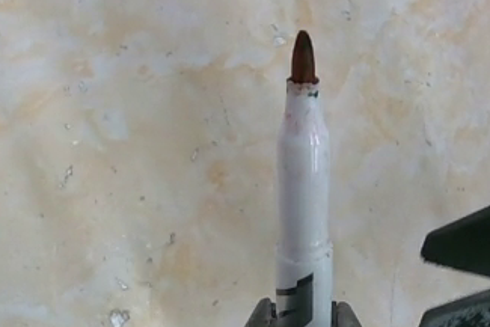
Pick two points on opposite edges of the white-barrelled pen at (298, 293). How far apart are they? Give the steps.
Real span ~ 1.0 cm
Endpoints: (276, 293), (332, 293)
Span in the image = 332 - 276 = 56 px
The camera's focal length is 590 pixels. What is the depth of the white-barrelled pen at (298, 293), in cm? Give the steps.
Depth = focal length * real span / span in the image = 590 * 1.0 / 56 = 10.5 cm
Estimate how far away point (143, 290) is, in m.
0.264
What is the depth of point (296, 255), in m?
0.103
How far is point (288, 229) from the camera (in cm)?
10.1
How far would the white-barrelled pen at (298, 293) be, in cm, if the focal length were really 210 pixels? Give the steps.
Depth = focal length * real span / span in the image = 210 * 1.0 / 56 = 3.8 cm
